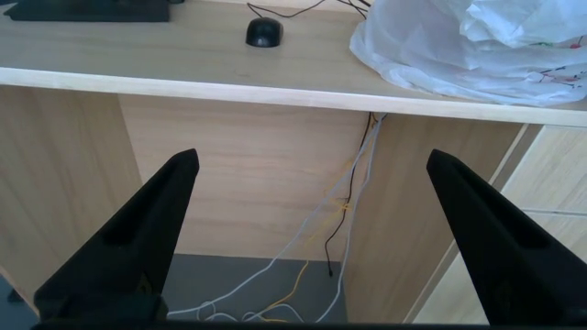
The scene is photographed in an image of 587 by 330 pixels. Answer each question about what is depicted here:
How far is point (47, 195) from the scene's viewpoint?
0.596m

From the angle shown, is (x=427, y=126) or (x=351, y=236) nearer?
(x=427, y=126)

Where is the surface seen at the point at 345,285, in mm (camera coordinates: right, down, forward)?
(208, 428, 1097)

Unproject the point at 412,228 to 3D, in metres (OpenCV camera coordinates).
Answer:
(0.252, 0.120, 0.604)

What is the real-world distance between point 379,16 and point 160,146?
2.401 feet

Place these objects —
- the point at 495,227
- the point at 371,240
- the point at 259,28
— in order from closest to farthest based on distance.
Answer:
1. the point at 495,227
2. the point at 259,28
3. the point at 371,240

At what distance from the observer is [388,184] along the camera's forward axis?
73.4 centimetres

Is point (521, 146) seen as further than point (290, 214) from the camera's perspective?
No

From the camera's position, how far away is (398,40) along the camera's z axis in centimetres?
31.9

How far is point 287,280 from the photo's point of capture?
44.73 inches

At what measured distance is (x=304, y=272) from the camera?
3.795 ft

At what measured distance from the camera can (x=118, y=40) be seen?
40.2 centimetres

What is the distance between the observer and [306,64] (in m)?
0.371

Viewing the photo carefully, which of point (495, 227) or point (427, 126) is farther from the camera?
point (427, 126)

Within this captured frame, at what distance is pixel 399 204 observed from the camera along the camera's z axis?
0.668 meters

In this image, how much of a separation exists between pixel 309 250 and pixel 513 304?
111.4 cm

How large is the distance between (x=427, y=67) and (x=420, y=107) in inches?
1.64

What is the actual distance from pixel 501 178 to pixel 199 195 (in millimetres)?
882

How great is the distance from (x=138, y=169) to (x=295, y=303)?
28.24 inches

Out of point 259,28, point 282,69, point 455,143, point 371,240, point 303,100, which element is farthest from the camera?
point 371,240

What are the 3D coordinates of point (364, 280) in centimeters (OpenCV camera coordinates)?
(22.5, 32.8, 88.2)

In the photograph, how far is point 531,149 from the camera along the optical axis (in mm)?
347

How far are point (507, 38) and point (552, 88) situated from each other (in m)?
0.121
